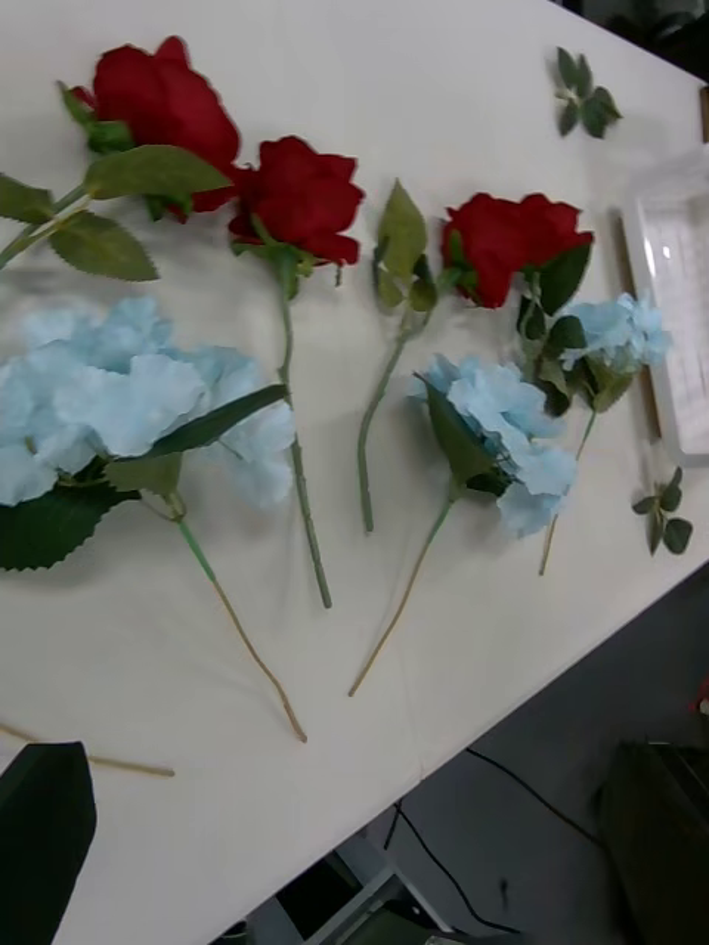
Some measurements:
To crop away whatever lies beyond the bloom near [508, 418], on the side opposite the red flower near [299, 195], which edge of the image would you trim, left or right? right
Scanning the picture right to left like Arabic text, which would you reach first, the rose near [491, 241] or the red flower near [299, 195]? the rose
